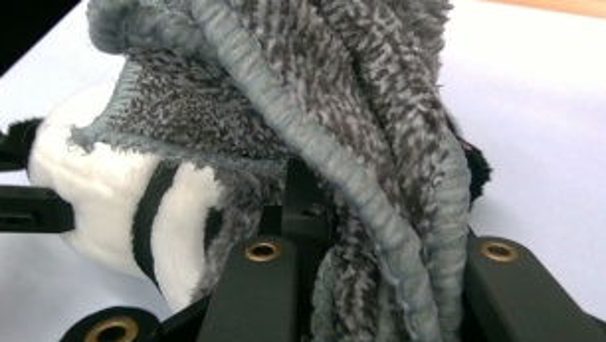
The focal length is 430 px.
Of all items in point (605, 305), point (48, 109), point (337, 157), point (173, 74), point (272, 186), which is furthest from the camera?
point (48, 109)

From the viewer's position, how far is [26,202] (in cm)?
20.9

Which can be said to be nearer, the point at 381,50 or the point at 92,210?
the point at 381,50

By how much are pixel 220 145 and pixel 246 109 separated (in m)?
0.019

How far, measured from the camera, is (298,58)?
0.076 m

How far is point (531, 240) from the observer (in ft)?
0.744

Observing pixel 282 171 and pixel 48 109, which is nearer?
pixel 282 171

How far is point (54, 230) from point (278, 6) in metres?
0.197

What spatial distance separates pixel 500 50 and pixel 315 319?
283mm

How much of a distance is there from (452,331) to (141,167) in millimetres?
169

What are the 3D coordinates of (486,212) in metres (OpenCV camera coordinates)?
(0.105, 0.024, 0.243)

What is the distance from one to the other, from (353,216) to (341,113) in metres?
0.019

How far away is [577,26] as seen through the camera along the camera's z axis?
11.24 inches

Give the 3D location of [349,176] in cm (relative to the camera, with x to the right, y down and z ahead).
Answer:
(0.8, 0.1, 7.2)

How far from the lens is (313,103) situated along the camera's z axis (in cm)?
7.5

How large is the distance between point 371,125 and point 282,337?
4.0 centimetres

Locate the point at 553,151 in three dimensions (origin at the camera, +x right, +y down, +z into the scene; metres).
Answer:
(0.148, -0.012, 0.248)

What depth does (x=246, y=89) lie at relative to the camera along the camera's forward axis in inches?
2.93

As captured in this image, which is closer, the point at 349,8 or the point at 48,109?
the point at 349,8

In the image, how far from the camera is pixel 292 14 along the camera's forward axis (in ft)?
0.251

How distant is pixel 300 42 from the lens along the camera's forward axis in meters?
0.077

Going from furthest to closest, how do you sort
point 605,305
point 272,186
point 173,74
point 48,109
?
point 48,109 > point 605,305 > point 272,186 > point 173,74

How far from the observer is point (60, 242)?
0.344 metres
